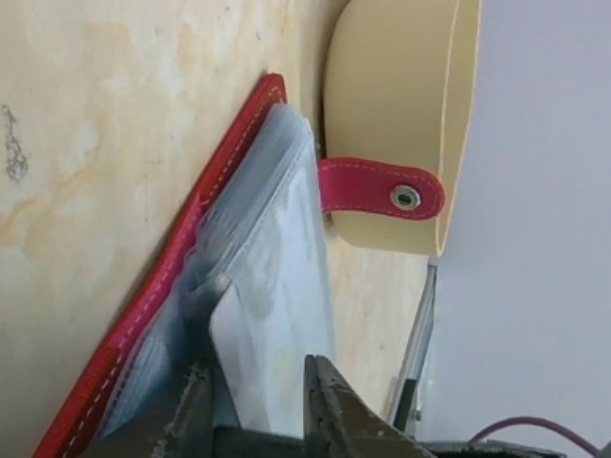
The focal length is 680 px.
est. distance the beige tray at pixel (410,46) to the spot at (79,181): 5.9 inches
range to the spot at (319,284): 7.9 inches
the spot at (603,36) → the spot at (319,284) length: 23.2 inches
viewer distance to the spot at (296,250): 6.9 inches
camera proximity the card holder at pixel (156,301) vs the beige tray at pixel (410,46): the card holder
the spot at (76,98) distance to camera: 4.1 inches
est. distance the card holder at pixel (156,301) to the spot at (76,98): 1.7 inches
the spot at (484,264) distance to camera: 31.6 inches
